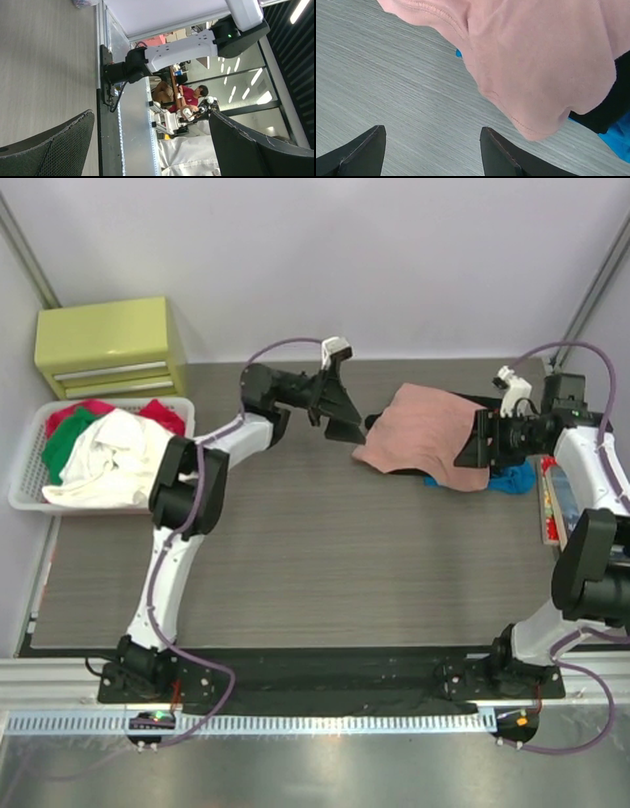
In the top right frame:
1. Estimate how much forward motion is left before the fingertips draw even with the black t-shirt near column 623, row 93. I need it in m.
0.030 m
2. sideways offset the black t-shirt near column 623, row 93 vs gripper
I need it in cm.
right by 12.7 cm
